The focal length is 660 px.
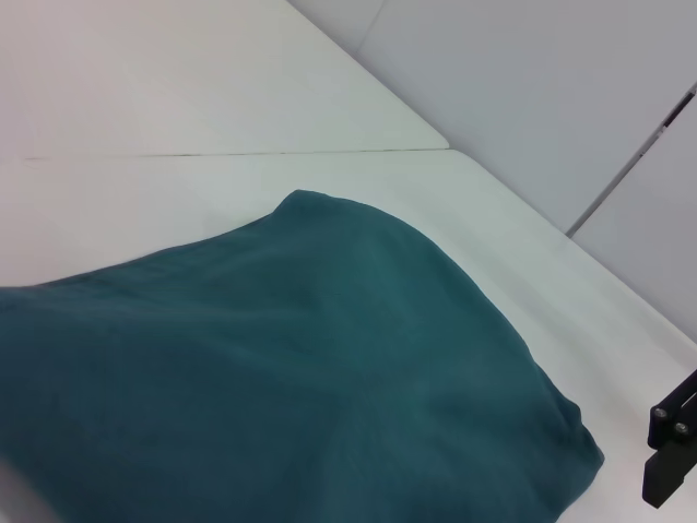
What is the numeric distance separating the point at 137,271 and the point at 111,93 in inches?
7.52

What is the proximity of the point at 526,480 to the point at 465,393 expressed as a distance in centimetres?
4.7

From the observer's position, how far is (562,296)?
2.085 ft

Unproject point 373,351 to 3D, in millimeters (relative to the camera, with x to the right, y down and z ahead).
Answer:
(11, 41, 303)

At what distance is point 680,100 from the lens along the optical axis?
27.82 inches

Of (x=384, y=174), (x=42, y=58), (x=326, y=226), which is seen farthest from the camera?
(x=384, y=174)

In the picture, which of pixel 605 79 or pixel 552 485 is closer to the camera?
pixel 552 485

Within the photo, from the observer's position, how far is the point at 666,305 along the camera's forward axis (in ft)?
2.467

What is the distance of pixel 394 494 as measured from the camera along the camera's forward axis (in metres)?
0.250

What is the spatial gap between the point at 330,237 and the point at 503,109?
0.515m

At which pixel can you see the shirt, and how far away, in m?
(272, 381), 0.258 m

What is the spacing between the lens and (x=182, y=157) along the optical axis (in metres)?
0.462

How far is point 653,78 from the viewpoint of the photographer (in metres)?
0.716

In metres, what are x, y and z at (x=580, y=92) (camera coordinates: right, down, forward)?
(0.260, -0.190, 0.758)

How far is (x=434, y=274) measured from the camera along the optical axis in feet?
1.229

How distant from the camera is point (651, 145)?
72.9 centimetres

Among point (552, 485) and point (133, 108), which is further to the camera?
point (133, 108)

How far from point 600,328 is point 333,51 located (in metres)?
0.488
